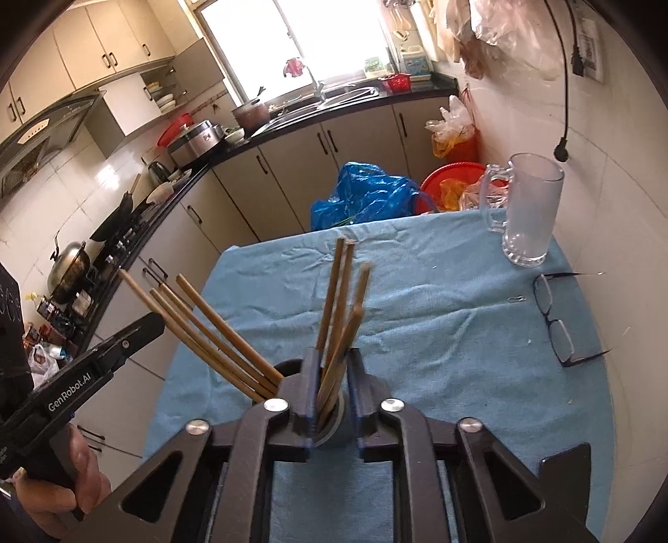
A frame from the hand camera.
What distance separates the holder located at (334,426) from the camera? Answer in centimeters. Round it. Answer: 19 cm
I need the actual distance from the point at (212,267) to the holder located at (334,426), not the on-screen one. Answer in centimeters. Round it. Answer: 134 cm
How much distance separates the camera from the point at (141,249)? Answer in centimeters. Round it. Answer: 89 cm
What distance is the point at (454,460) from the camera at? Answer in centimeters. Round it. Answer: 6 cm
Find the depth of the mug located at (530,213). Answer in centimeters. Round it. Answer: 25 cm
